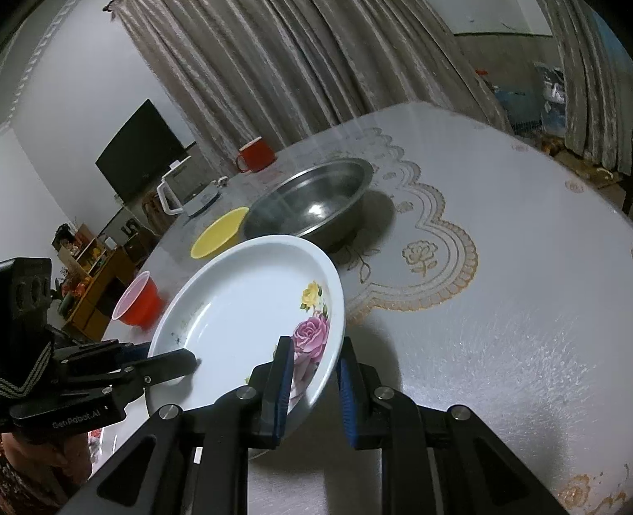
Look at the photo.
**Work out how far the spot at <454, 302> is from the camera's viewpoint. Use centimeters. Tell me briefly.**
The spot at <454, 302> lies at roughly 16.6 cm from the camera.

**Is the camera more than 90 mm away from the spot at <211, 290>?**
Yes.

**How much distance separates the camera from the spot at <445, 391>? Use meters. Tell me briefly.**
The spot at <445, 391> is at a depth of 0.125 m.

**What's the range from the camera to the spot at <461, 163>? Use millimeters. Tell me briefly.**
In camera coordinates, the spot at <461, 163> has a depth of 293 mm.

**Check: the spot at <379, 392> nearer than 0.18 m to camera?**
Yes.

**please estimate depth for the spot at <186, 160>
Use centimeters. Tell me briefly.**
Relative to the camera, the spot at <186, 160> sits at a depth of 67.2 cm.

